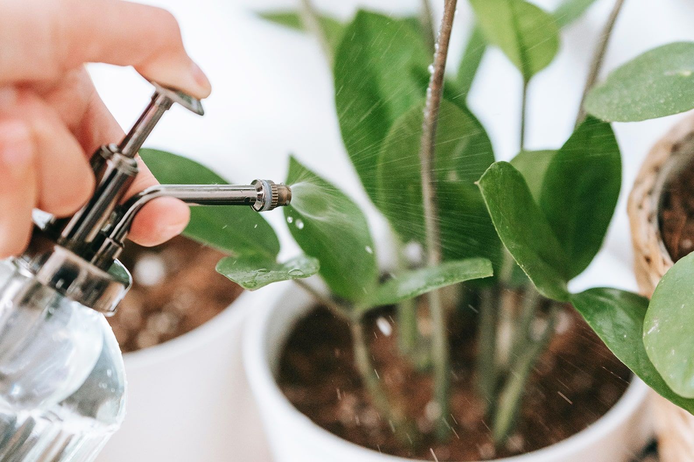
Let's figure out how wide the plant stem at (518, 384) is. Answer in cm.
0.8 cm

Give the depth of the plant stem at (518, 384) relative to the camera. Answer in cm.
34.5 cm

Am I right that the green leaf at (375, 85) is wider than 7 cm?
nope

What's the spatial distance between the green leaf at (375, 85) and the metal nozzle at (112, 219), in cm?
11.3 cm

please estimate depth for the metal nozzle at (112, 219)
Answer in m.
0.244 m

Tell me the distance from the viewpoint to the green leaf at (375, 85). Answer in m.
0.306 m

